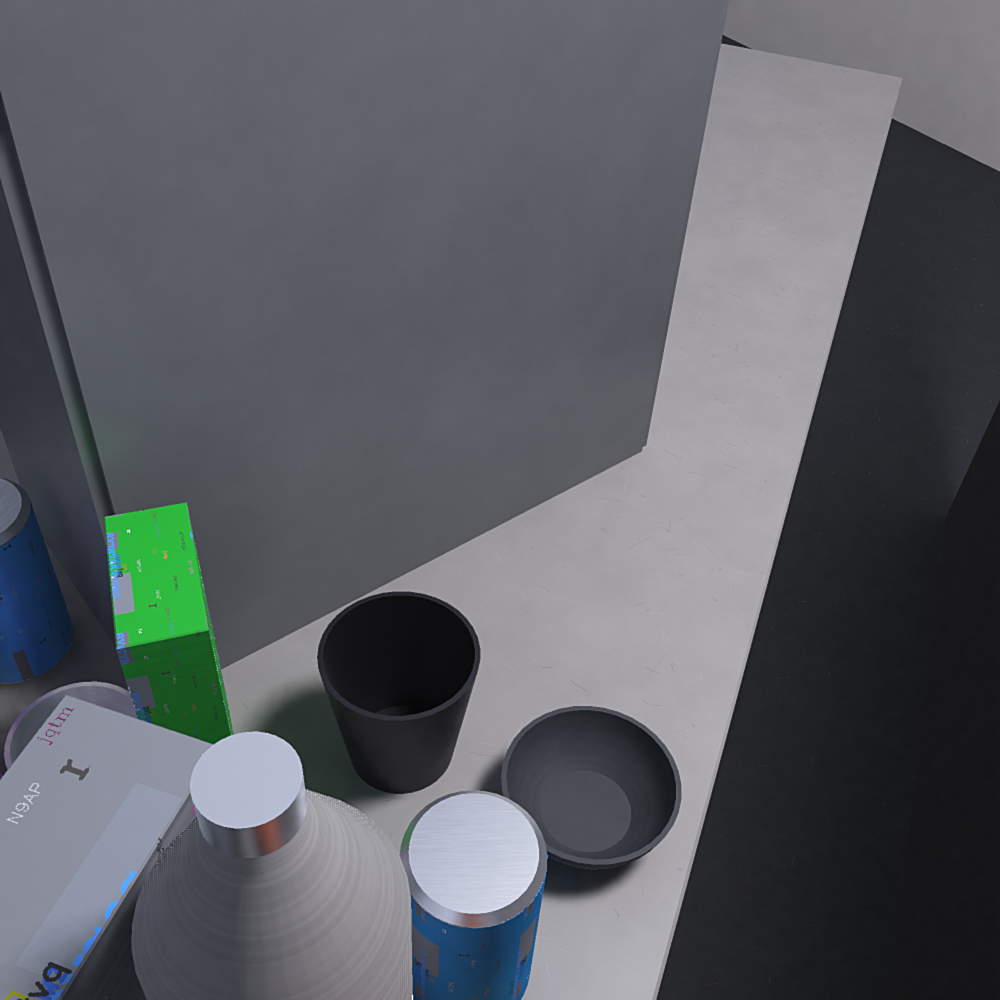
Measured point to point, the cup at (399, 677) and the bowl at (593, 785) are 132 mm apart.
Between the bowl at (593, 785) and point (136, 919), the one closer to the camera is point (136, 919).
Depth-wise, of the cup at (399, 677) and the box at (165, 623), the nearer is the box.
